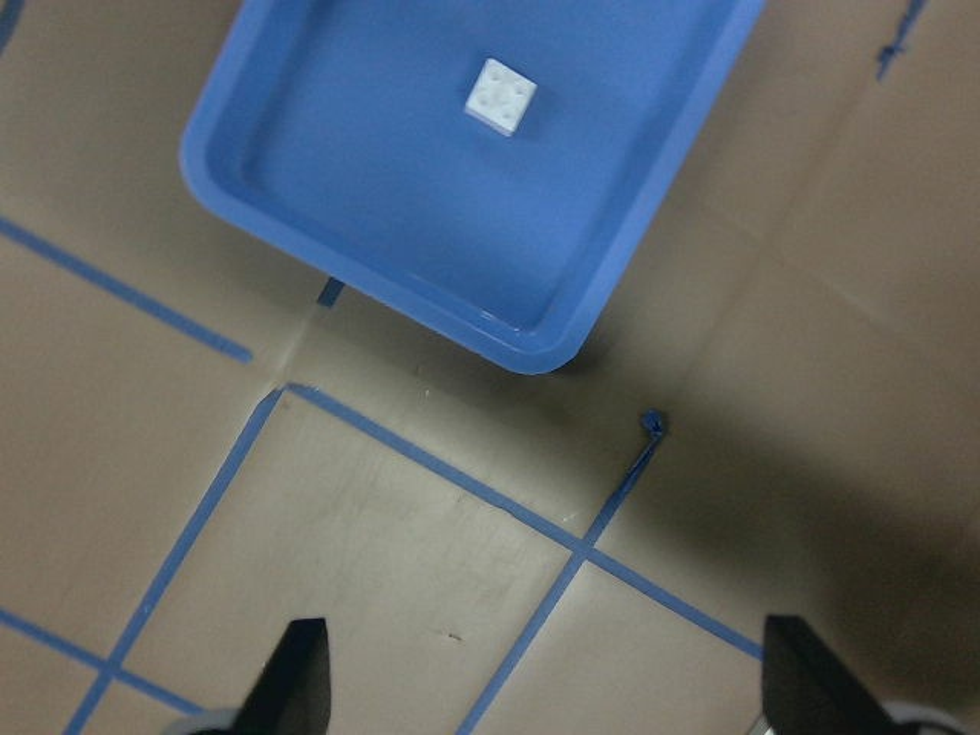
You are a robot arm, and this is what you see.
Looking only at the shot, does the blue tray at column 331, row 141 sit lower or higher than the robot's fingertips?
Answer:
higher
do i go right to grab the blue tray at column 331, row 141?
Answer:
no
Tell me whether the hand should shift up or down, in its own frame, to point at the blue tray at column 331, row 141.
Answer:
up
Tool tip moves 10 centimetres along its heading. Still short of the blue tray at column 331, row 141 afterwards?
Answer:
yes
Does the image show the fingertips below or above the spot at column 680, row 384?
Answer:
below
